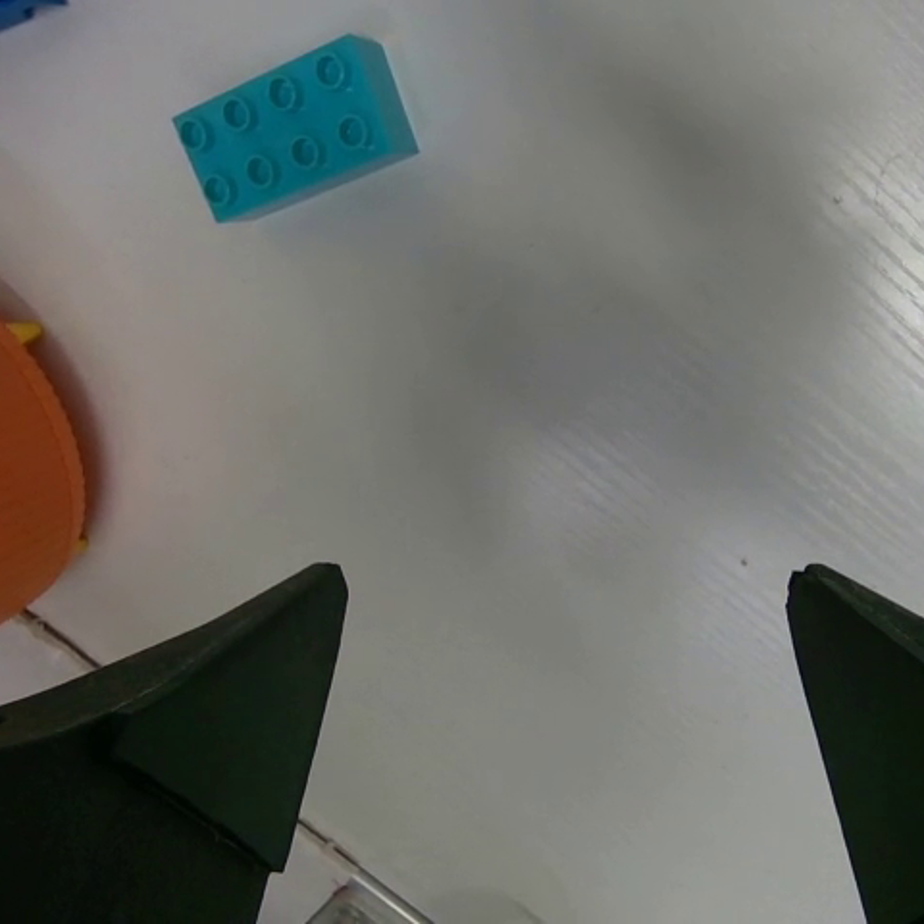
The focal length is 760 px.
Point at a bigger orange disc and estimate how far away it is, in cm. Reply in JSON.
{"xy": [14, 461], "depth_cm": 24.9}
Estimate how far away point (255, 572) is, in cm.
29.6
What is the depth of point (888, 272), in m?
0.209
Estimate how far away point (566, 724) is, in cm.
28.9
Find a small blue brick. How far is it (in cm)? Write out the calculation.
Position in the image: (318, 124)
Endpoints: (196, 173), (394, 88)
Span in the image = √((394 − 196)² + (173 − 88)²) = 215 px
Physical span ≈ 6.5 cm
Distance from the camera = focal length × physical span ÷ span in the image = 760 × 6.5 ÷ 215 = 23.0 cm
